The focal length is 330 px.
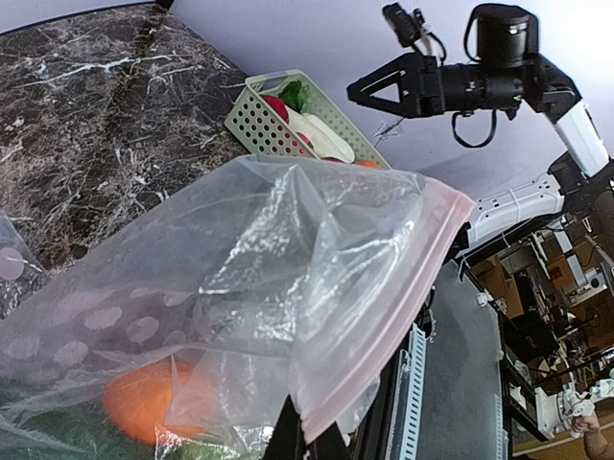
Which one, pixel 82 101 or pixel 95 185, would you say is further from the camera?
pixel 82 101

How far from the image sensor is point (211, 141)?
1.458ft

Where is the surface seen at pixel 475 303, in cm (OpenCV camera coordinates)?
(48.3, 19.6, 79.7)

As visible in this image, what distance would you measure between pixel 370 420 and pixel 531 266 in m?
4.25

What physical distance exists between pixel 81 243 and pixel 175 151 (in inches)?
7.04

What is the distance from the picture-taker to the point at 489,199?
506 millimetres

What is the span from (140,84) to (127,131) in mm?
104

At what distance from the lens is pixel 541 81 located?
0.27m

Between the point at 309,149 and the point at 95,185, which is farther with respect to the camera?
the point at 309,149

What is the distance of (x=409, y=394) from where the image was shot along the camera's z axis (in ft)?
1.44

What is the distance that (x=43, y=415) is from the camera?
0.15 metres

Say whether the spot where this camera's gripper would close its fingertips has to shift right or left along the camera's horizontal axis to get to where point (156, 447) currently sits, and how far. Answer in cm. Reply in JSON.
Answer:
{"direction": "left", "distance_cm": 10.4}

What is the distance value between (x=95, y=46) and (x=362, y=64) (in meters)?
0.50

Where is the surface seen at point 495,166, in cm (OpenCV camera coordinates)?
(45.9, -15.2, 66.4)

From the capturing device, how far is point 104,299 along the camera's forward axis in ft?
0.69

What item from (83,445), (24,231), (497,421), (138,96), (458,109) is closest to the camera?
(83,445)

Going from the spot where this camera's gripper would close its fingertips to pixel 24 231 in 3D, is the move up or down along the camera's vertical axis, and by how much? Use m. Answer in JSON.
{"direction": "up", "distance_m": 0.054}

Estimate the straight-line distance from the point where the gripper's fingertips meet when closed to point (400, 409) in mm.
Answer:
402

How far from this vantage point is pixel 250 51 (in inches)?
25.77

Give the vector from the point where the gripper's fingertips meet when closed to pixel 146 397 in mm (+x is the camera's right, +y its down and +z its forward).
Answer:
(-103, 56, 91)

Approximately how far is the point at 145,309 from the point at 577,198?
617mm

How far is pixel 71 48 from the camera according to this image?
34.6cm

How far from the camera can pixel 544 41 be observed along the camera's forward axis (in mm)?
459

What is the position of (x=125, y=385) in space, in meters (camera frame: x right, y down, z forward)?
(-0.116, 0.103, 0.183)

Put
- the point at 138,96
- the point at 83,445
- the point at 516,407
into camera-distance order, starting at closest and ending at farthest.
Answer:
the point at 83,445
the point at 138,96
the point at 516,407

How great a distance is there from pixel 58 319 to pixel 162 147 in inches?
10.11

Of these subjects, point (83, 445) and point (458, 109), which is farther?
point (458, 109)
